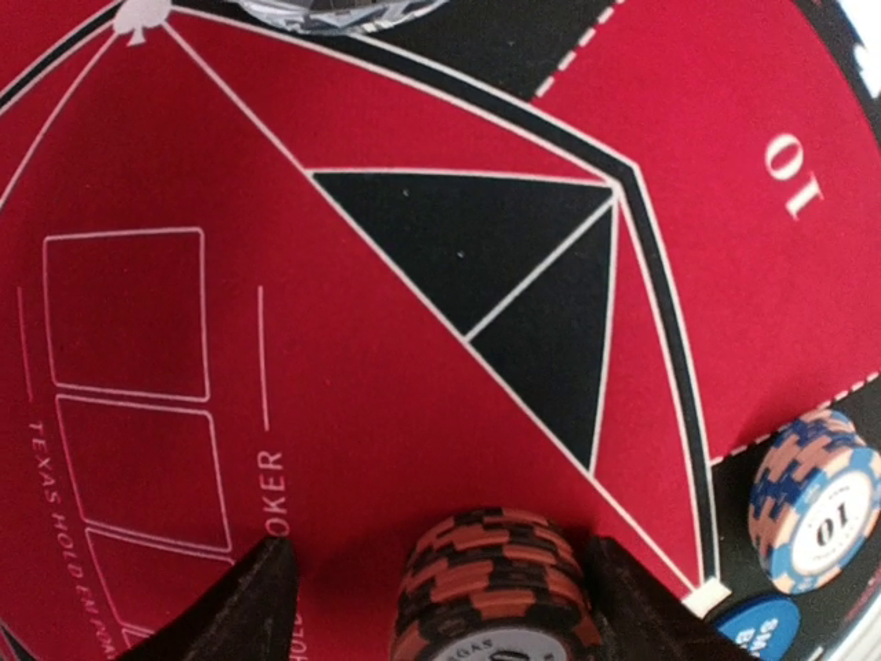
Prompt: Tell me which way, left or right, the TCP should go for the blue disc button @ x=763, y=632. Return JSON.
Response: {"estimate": "right"}

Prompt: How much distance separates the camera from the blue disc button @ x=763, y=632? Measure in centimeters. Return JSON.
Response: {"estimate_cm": 10.0}

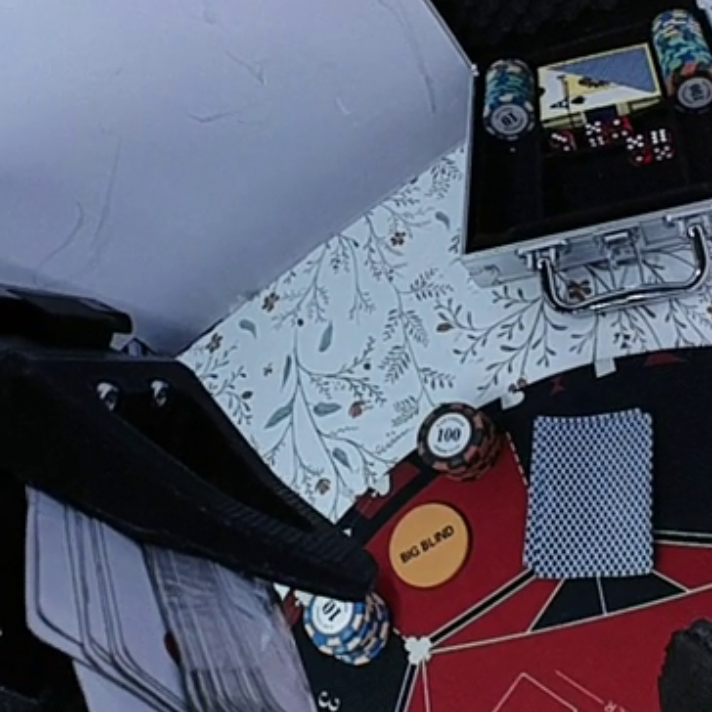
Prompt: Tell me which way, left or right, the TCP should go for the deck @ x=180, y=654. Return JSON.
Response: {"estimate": "left"}

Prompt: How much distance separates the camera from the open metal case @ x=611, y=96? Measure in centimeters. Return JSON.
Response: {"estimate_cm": 44.5}

